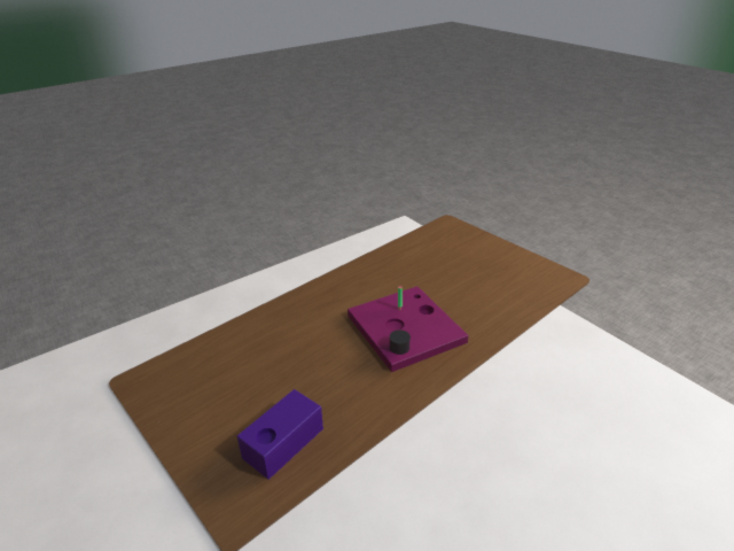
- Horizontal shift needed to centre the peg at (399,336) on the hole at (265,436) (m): 0.16
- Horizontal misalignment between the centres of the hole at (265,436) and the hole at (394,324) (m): 0.18
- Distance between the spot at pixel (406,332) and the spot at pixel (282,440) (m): 0.16
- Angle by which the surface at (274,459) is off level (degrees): 90
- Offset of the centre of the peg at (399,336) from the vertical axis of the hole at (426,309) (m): 0.07
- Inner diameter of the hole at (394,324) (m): 0.02
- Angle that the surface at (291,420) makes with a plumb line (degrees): 90
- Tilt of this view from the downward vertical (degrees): 56
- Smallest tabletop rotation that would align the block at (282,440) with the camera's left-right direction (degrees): 51
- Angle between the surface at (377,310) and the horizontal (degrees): 0
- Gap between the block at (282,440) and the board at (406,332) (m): 0.09
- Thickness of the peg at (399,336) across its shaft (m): 0.02
